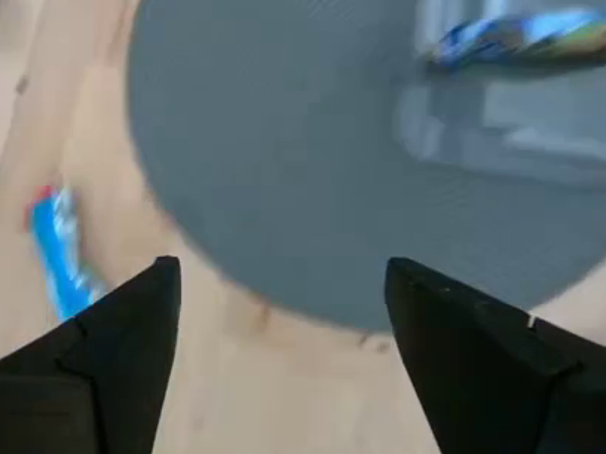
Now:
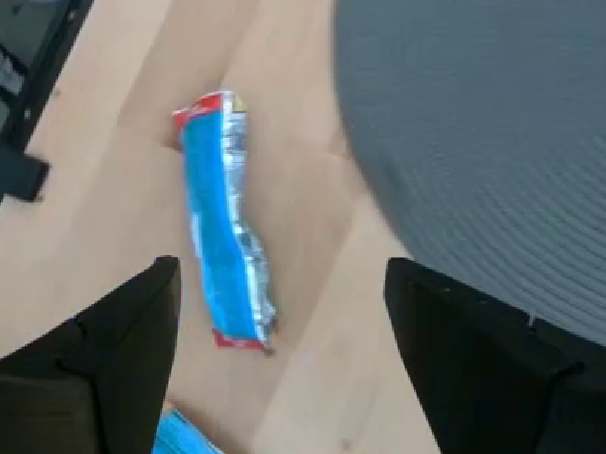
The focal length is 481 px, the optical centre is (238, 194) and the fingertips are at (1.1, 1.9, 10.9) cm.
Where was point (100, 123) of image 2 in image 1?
out of view
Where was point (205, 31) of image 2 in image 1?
[37, 141]
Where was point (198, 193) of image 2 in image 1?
[46, 261]
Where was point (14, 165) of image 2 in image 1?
out of view
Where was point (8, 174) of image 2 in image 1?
out of view
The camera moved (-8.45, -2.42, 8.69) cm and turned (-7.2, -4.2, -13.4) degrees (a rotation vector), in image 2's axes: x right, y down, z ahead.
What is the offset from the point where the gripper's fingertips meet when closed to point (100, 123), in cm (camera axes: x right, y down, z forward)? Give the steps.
Match in image 1: out of view, so can't triangulate
Depth by eye: about 26.8 cm
Right of the camera = (x - centre x) * depth / focal length = (100 - 238) * 26.8 / 481 = -7.7 cm
Down from the camera = (y - centre y) * depth / focal length = (123 - 194) * 26.8 / 481 = -4.0 cm
Offset = (right, down, depth) - fingertips = (-7.7, -4.0, 26.8) - (1.1, 1.9, 10.9) = (-8.8, -5.9, 15.9) cm
Between the fingers? no
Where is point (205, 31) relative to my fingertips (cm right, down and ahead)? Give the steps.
Match in image 1: (37, 141)
Lens distortion: small
With the camera's turn undone = (37, 141) rotated by (7.2, 4.2, 13.4) degrees = (97, 40)
Parallax in x = 97 - 205 = -108 px
Pixels from centre = 97 - 238 = -141 px
Depth = (focal length * move right - pixels from centre * move ahead) / parallax = (481 * (-8.45) - (-141) * 8.69) / (-108) = (-4064.45 - (-1225.29)) / (-108) = -2839.16 / (-108) = 26.3 cm
Right of the camera = (x - centre x) * depth / focal length = (205 - 238) * 26.3 / 481 = -1.8 cm
Down from the camera = (y - centre y) * depth / focal length = (31 - 194) * 26.3 / 481 = -8.9 cm
Offset = (right, down, depth) - fingertips = (-1.8, -8.9, 26.3) - (1.1, 1.9, 10.9) = (-2.9, -10.8, 15.4) cm
Between the fingers? no
